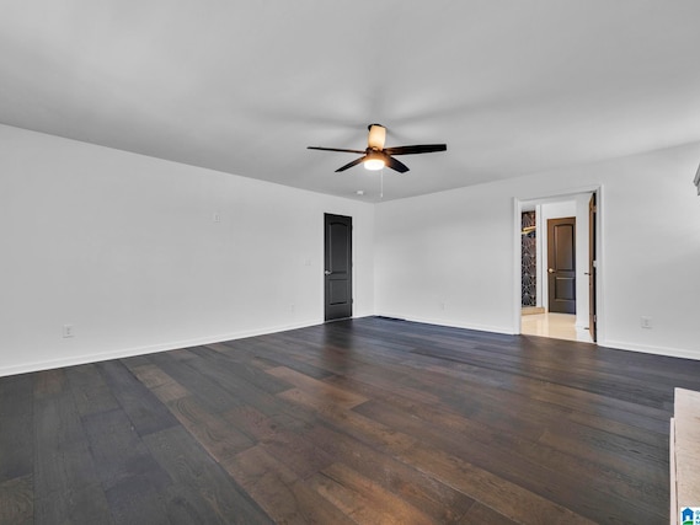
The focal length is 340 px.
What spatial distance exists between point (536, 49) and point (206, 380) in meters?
3.62

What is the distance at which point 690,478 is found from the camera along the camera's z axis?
0.59m

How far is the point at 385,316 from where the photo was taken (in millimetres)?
6949

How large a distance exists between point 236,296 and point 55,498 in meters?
3.44

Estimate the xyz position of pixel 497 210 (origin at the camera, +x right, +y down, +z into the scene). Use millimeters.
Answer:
(2312, -815, 5416)

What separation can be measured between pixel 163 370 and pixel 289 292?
2551 millimetres

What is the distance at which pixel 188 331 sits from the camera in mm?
4374

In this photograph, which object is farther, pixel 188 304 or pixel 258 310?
pixel 258 310

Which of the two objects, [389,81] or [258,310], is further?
[258,310]

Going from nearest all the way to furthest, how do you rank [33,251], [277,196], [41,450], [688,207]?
[41,450]
[33,251]
[688,207]
[277,196]

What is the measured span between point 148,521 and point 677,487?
1790 mm

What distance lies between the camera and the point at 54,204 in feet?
11.1

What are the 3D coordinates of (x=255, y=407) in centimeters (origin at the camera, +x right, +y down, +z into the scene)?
(-73, 111, 253)

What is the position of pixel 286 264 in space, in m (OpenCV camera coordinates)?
(-1.09, 0.04, 5.60)

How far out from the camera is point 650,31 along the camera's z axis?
203 centimetres

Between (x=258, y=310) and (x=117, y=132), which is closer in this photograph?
(x=117, y=132)

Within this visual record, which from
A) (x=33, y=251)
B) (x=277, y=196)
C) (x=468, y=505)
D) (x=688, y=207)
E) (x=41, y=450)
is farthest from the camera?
(x=277, y=196)

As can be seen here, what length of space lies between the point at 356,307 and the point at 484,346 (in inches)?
114

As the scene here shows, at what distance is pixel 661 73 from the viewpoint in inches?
97.0

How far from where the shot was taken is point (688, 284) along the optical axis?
3.99m

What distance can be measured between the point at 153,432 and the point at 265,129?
2735 millimetres

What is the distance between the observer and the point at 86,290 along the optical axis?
3559 mm

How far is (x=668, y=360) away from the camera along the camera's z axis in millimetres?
3864
